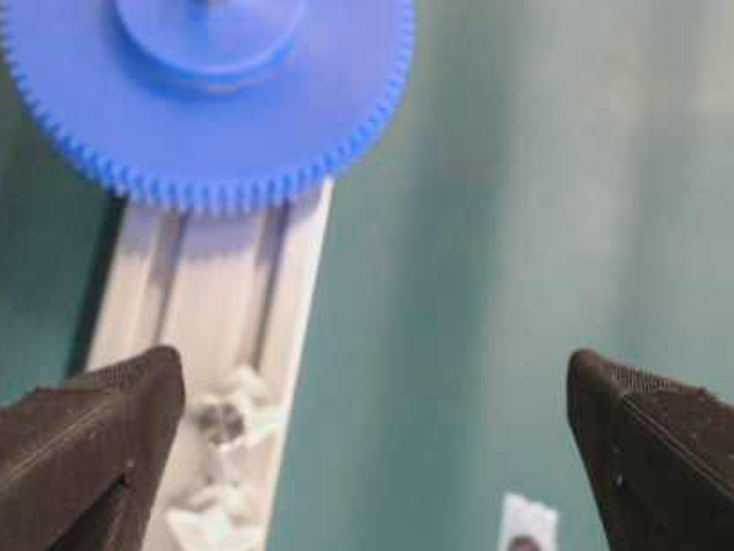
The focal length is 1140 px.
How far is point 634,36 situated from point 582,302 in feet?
0.355

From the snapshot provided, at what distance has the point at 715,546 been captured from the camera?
0.109 meters

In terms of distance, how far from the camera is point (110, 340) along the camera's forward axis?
323 mm

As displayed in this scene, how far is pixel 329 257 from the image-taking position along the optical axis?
372mm

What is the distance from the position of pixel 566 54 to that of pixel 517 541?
17.7cm

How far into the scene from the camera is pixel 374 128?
0.334 metres

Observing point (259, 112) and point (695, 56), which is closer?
point (259, 112)

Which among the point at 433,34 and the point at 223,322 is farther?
the point at 433,34

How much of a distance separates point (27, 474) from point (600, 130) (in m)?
0.322

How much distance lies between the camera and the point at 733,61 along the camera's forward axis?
1.380 ft

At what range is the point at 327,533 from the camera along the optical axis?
0.335 meters

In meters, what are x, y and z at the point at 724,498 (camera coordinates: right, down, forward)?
(0.034, 0.021, 0.105)

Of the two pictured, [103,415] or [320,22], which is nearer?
[103,415]

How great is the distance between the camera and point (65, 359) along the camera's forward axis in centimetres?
34.4

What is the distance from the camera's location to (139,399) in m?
0.143

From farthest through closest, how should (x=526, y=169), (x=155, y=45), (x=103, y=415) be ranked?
(x=526, y=169), (x=155, y=45), (x=103, y=415)

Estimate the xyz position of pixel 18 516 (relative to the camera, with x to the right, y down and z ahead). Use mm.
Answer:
(-33, 23, 107)

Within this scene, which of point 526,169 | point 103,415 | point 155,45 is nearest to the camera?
point 103,415

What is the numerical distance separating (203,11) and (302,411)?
12.1cm

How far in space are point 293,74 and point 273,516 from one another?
0.421 feet

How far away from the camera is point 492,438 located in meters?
0.353

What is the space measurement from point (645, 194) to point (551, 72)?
0.055m

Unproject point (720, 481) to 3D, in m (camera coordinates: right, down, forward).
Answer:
(0.034, 0.020, 0.106)
